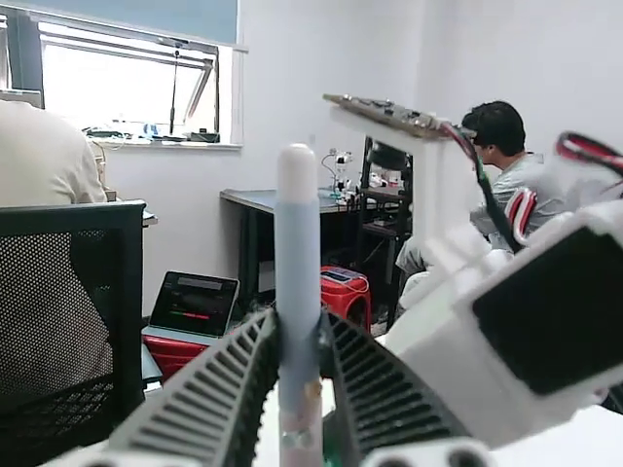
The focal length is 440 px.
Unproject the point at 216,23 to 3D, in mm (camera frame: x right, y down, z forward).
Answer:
(-541, -1202, 2520)

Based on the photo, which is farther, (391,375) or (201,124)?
(201,124)

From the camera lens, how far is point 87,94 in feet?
7.66

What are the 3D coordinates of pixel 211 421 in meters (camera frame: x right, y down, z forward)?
(-0.019, 0.036, 0.084)

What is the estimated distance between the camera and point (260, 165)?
2.79 m

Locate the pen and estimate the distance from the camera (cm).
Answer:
(297, 254), 12.3 cm

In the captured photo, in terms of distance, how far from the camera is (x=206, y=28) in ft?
8.19

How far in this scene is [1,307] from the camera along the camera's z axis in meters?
0.62

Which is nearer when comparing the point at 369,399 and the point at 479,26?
the point at 369,399

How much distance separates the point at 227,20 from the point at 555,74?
1.98 metres

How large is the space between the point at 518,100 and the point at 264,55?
5.381ft

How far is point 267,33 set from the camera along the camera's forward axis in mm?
2701

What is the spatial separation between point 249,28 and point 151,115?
0.78m

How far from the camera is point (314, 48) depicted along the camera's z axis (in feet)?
9.57

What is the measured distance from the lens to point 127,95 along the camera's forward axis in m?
2.44

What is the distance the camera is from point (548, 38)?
269.6cm

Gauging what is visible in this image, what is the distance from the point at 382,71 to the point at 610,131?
1.54 meters
